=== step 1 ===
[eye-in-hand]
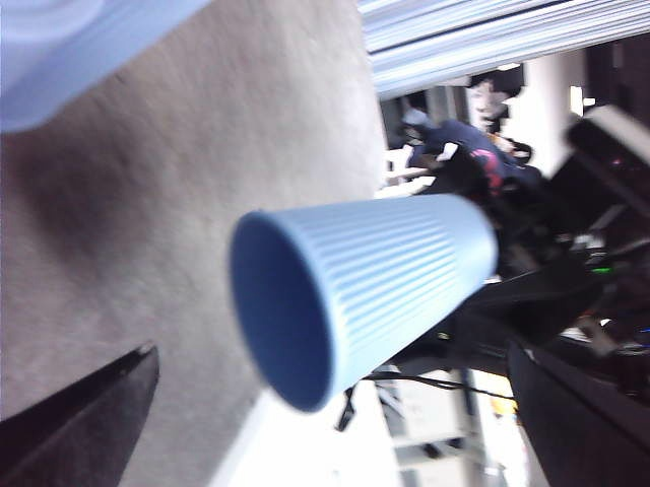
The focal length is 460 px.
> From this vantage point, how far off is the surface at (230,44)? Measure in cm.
Approximately 39.5 centimetres.
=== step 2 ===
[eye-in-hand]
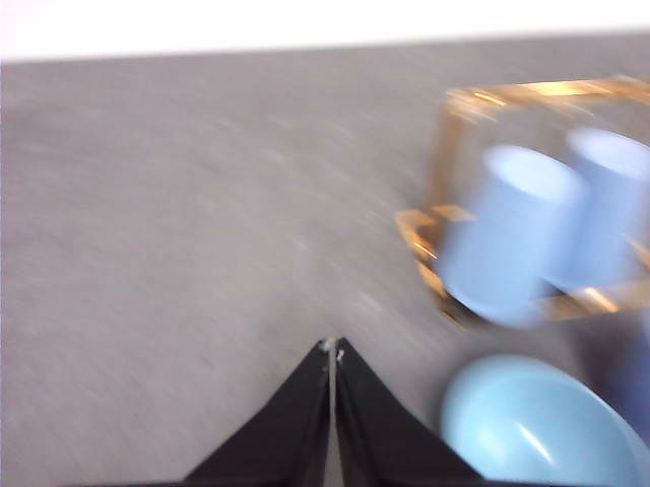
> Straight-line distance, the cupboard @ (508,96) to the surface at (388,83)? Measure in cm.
My estimate is 36.4 centimetres.
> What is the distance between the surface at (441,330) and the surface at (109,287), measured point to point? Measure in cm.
About 30.1 centimetres apart.
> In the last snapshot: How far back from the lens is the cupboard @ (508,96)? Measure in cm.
I'd say 33.3 centimetres.
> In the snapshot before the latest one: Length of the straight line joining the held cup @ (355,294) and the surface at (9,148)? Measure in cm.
About 17.3 centimetres, straight-line.
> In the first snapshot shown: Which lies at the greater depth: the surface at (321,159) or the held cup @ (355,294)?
The surface at (321,159), I'd say.
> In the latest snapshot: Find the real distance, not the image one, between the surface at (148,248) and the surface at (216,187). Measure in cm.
The distance is about 10.5 centimetres.
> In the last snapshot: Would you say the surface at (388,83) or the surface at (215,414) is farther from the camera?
That would be the surface at (388,83).
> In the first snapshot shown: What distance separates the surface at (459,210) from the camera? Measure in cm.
Looks like 21.0 centimetres.
